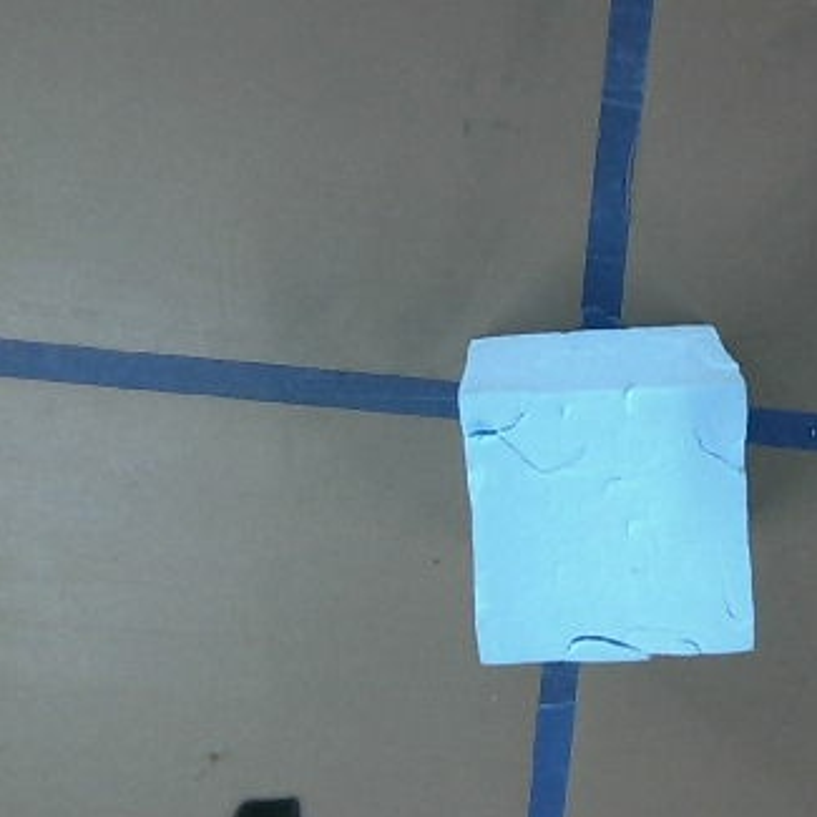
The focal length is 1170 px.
need width of the block at column 602, row 436
5.6 cm

What's the distance to the block at column 602, row 436 from the camera position?
23.8 cm

